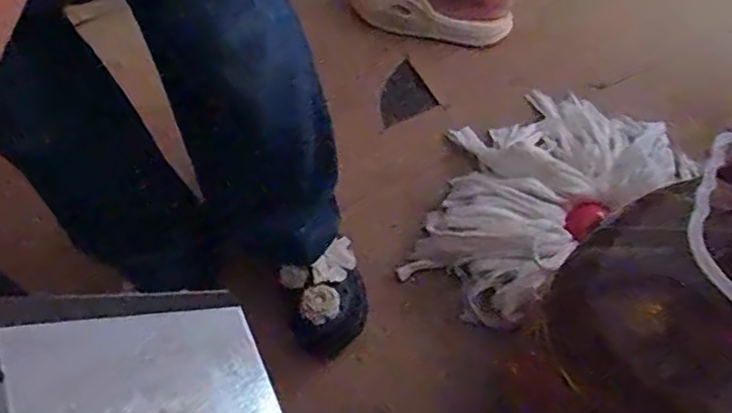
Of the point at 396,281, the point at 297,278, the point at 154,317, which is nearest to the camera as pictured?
the point at 154,317

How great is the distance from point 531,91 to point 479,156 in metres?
0.170

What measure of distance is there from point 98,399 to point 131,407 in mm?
24

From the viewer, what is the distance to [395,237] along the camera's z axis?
90.2 centimetres

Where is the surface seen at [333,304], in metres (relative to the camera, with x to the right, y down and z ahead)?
(-0.041, 0.123, 0.769)

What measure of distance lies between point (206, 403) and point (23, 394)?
12.9 centimetres

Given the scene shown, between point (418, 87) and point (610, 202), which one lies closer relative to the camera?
point (610, 202)

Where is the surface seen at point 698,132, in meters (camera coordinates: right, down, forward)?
(0.507, -0.113, 0.939)

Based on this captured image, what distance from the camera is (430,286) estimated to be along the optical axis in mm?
848

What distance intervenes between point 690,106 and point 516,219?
0.349 m

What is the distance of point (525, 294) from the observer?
778 millimetres

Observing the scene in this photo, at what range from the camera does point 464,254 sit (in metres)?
0.838

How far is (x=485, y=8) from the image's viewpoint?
1026 millimetres

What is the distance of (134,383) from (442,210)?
522mm

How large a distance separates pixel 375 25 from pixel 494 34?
0.216 meters

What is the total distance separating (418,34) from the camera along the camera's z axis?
108.0 centimetres

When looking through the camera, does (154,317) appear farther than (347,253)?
No

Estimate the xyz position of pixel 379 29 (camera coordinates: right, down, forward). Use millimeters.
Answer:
(24, -317, 1103)

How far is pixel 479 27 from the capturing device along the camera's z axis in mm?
1038

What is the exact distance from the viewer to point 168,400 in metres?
0.472

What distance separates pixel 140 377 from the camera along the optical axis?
1.546 ft

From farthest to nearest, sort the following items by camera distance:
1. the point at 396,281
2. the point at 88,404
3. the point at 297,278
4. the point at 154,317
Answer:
1. the point at 396,281
2. the point at 297,278
3. the point at 154,317
4. the point at 88,404
